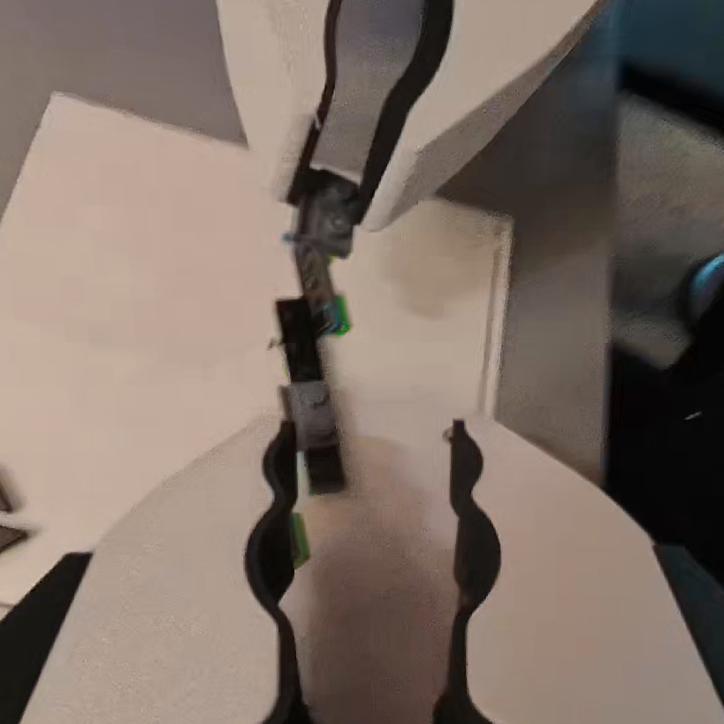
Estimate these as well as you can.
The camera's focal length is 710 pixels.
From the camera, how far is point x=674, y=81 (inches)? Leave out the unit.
12.2
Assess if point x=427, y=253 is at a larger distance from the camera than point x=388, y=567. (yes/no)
Yes
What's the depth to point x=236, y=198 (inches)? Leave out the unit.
7.8
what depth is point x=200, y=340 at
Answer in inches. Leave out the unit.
6.9
